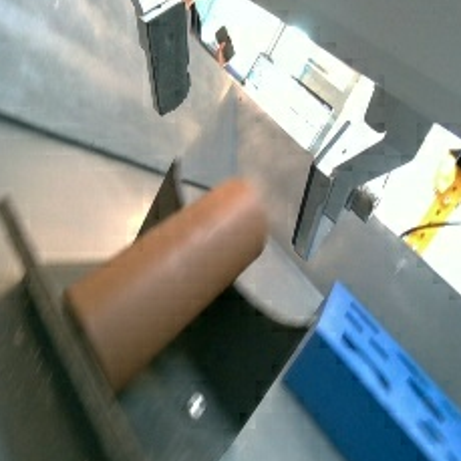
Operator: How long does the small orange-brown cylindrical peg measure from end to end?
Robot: ~10.0 cm.
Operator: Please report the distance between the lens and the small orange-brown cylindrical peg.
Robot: ~12.8 cm.
